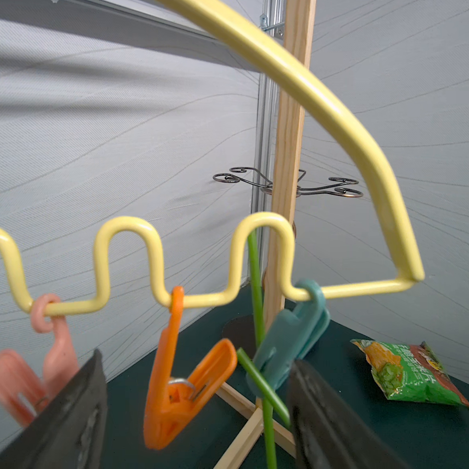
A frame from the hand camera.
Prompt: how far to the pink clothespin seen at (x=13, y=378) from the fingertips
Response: ~0.062m.

